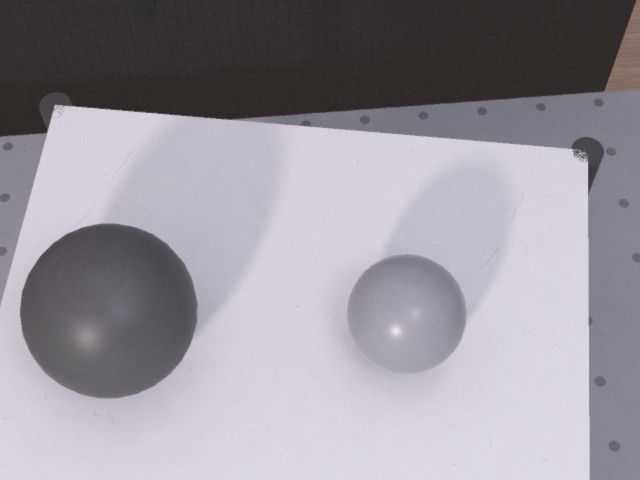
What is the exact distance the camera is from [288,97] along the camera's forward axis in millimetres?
1033

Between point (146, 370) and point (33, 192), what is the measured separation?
10.7 cm

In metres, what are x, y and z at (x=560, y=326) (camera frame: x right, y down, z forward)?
(0.084, 0.030, 0.395)

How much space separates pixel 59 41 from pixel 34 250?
56.4 centimetres

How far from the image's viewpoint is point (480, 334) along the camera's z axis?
1.292ft

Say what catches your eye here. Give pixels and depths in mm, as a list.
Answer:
- ball (108, 311): 340 mm

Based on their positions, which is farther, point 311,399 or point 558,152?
point 558,152

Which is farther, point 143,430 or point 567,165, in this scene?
point 567,165

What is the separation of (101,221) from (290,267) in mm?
73

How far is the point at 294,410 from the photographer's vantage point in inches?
15.00

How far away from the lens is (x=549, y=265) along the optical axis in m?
0.407

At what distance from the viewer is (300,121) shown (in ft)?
2.816

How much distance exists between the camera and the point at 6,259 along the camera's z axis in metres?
0.803

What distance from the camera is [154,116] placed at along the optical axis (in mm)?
440

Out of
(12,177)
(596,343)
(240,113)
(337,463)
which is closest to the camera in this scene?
(337,463)

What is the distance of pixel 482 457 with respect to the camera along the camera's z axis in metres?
0.373

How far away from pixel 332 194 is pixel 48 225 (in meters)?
0.105

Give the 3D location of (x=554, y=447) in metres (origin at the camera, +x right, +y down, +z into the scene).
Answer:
(0.078, 0.069, 0.374)
